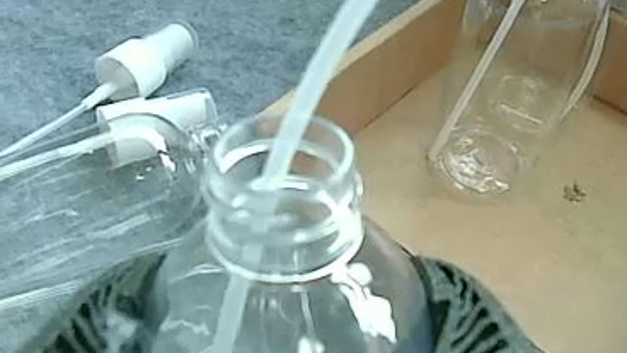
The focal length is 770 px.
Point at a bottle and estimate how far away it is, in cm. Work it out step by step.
Position in the image: (525, 53)
Edge pixels: (467, 1), (600, 37)
Span in pixels = √((600 − 467)² + (37 − 1)²) = 138 px
Real span ≈ 4.3 cm
Distance = focal length × real span ÷ span in pixels = 770 × 4.3 ÷ 138 = 24.0 cm
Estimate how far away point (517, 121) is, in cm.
26.8
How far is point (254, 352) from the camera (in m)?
0.11
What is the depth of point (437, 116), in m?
0.29
